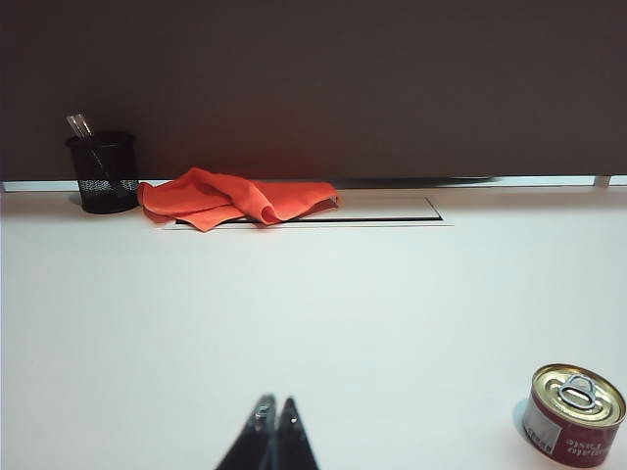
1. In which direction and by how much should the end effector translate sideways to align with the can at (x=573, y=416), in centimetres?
15.9 cm right
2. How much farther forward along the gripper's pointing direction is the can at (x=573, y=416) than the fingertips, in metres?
0.118 m
